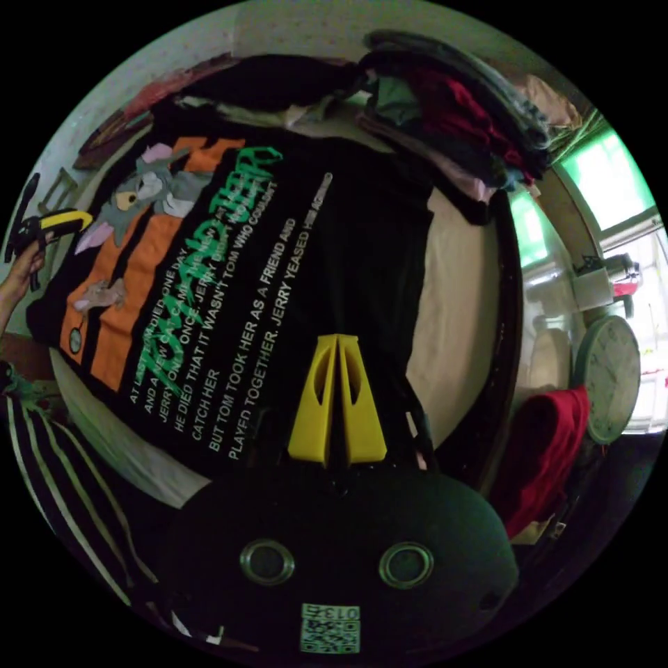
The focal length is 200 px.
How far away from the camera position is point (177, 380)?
6.95 inches

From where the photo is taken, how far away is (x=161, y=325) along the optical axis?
177 millimetres

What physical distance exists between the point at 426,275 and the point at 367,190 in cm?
16.0

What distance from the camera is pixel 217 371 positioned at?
7.40 inches

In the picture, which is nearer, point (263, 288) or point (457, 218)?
point (263, 288)

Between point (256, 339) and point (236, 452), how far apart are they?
0.427 feet

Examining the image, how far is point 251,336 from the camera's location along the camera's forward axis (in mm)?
199

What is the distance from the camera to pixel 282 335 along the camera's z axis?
20.6 centimetres

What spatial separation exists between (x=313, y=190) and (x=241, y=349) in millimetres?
235

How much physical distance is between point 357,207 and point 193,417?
0.341 meters

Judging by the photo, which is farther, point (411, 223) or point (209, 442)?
point (411, 223)

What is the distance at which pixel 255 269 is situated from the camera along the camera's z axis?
20.6cm

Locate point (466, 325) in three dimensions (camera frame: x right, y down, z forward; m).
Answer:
(0.206, -0.023, 0.270)

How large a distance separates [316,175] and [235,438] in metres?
0.368

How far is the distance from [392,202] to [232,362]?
31.4 centimetres

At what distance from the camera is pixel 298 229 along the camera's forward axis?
0.220 metres

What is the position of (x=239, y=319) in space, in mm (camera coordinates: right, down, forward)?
(-107, -23, 198)

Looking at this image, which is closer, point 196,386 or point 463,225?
point 196,386

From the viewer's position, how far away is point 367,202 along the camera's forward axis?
24.3 cm

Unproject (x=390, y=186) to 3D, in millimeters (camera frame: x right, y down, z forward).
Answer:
(86, -248, 253)

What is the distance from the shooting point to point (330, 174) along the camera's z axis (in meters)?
0.236
